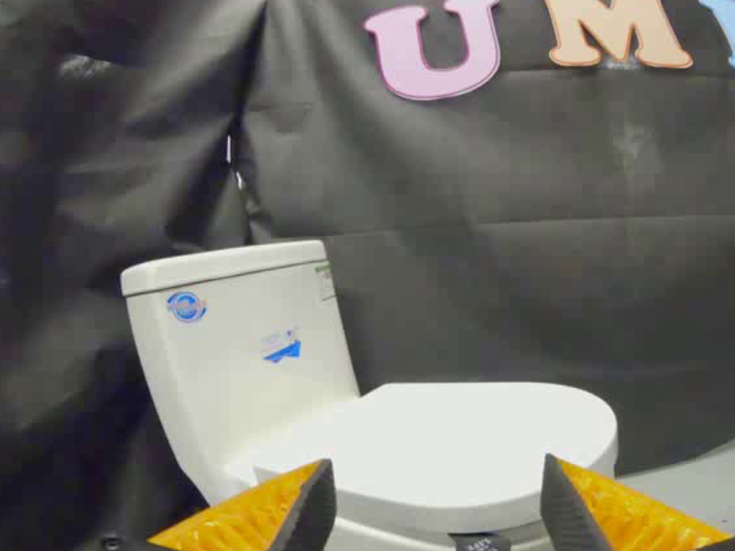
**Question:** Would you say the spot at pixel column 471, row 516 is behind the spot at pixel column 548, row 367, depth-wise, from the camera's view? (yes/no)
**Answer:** No.

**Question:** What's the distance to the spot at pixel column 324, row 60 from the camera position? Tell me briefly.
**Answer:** The depth is 87.7 cm.

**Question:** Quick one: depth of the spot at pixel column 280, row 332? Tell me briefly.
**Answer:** The spot at pixel column 280, row 332 sits about 63.6 cm away.

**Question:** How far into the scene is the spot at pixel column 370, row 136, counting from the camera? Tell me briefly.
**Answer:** I'd estimate 86.7 cm.

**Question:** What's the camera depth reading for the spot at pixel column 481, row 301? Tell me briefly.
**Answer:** 81.7 cm, roughly.

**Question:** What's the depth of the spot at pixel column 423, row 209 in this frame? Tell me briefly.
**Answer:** The camera is 84.2 cm from the spot at pixel column 423, row 209.

